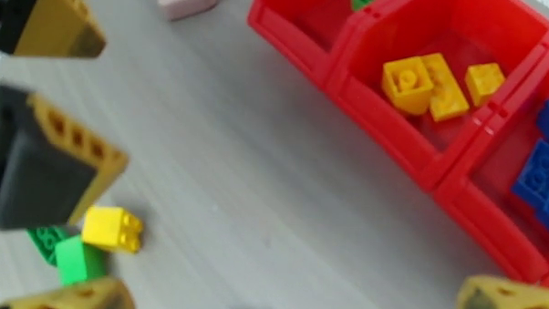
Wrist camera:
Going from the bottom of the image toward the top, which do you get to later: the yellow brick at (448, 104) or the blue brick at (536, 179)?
the yellow brick
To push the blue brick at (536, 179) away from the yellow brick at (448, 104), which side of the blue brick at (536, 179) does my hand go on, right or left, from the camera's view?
left
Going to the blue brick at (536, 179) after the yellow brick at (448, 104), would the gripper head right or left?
right
